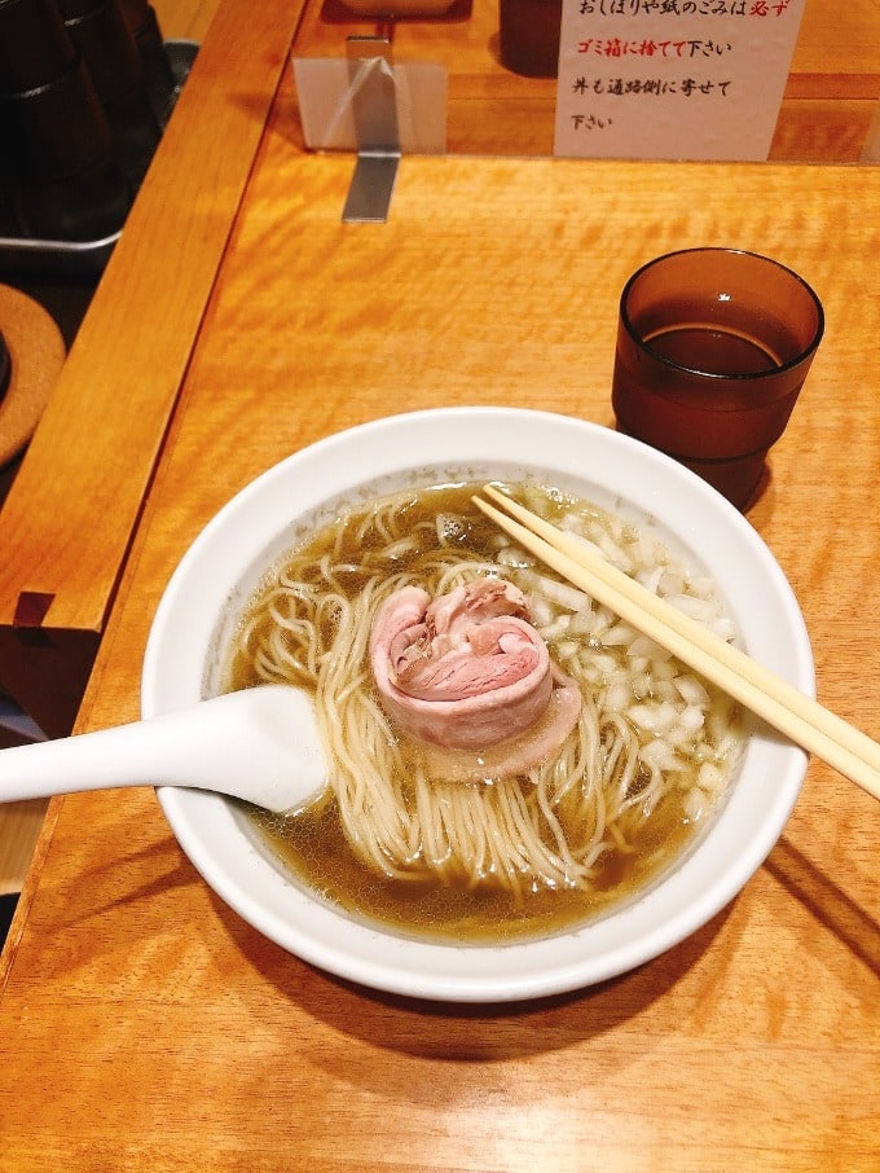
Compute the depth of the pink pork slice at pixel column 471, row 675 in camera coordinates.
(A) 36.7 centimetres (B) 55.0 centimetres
(A)
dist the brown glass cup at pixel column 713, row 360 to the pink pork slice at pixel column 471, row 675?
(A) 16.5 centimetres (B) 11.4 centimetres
(A)
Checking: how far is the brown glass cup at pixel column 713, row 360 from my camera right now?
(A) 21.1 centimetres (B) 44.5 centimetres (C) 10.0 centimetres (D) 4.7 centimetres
(B)
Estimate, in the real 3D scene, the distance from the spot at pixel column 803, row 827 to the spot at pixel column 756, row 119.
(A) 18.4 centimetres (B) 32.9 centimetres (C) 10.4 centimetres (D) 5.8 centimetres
(B)
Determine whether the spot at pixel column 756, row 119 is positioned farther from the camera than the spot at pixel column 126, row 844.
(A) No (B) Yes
(B)
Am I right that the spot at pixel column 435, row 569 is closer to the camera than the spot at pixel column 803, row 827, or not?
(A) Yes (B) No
(B)
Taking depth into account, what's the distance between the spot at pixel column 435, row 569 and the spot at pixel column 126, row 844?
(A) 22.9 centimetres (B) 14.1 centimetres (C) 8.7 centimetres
(B)
